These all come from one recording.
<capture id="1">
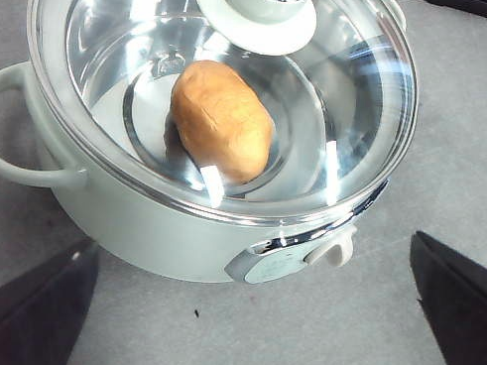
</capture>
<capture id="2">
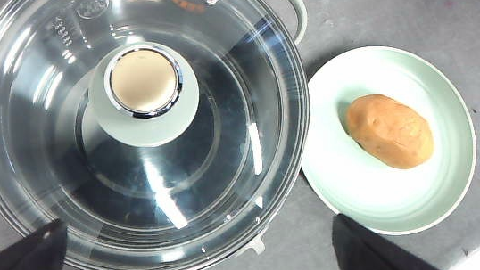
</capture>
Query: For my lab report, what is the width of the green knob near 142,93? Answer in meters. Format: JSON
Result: {"value_m": 0.070}
